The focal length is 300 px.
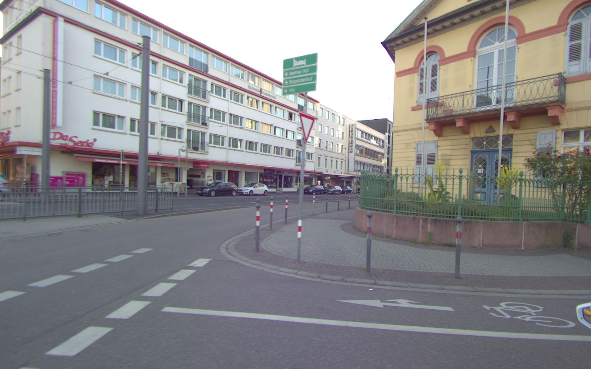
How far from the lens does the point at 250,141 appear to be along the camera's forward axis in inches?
1635

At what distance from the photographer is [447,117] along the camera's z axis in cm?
1337

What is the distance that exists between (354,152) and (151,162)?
5137 centimetres

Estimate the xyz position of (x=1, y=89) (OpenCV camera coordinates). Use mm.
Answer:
(-26683, -8364, 27264)

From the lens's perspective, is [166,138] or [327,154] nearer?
[166,138]

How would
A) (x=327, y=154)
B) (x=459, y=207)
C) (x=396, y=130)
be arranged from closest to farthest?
(x=459, y=207)
(x=396, y=130)
(x=327, y=154)

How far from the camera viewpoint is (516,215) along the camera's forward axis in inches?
301

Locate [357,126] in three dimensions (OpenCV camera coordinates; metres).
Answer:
(14.04, -13.62, 71.64)

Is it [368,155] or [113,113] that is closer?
[113,113]

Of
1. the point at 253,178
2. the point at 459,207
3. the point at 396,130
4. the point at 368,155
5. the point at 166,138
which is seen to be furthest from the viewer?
the point at 368,155

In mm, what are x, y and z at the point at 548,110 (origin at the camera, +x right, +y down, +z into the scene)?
(8749, -2564, 10597)

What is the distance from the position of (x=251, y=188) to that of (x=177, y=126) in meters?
10.1

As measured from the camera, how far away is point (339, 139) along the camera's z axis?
6403 cm

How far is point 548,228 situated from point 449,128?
23.0 feet

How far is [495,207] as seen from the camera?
7.62 metres

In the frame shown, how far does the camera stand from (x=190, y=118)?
3302 cm

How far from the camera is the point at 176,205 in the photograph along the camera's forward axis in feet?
49.9

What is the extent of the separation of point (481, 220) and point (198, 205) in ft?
40.5

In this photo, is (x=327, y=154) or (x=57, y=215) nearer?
(x=57, y=215)

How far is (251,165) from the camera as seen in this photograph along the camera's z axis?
40769 millimetres

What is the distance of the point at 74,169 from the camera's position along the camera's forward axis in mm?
23862

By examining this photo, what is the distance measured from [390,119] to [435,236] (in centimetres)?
1006

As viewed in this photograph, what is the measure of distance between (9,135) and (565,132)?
103 ft
